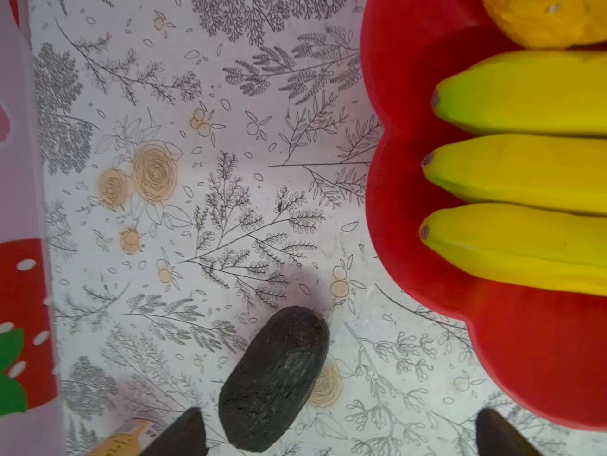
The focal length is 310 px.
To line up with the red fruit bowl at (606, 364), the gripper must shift right.
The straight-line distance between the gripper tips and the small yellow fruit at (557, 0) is 15.0 centimetres.
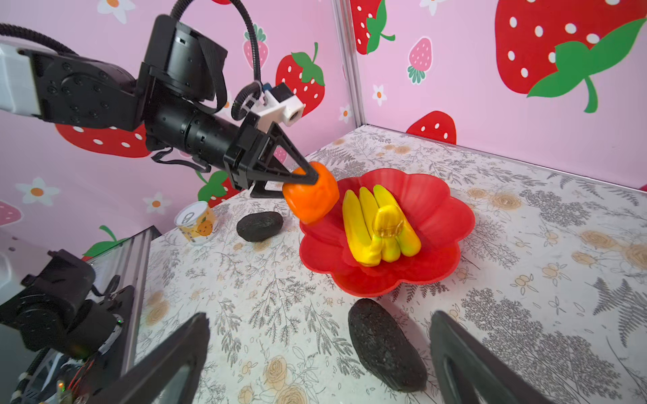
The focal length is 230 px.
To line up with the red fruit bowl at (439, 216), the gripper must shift right.
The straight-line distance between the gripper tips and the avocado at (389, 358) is 16.5 centimetres.
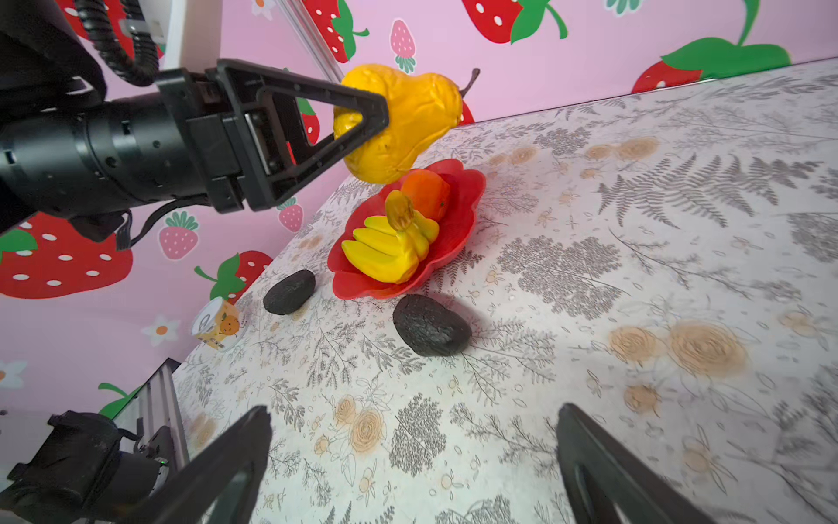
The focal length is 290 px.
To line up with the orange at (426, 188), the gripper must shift right.
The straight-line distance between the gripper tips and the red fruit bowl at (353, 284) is 31.2 centimetres.
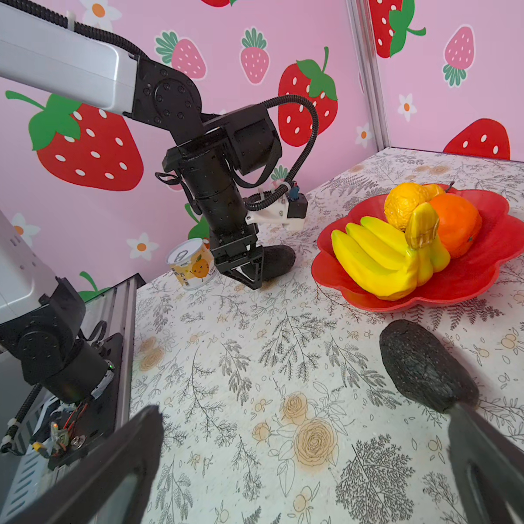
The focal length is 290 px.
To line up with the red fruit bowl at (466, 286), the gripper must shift right.
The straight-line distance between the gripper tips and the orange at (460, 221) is 32.2 centimetres.
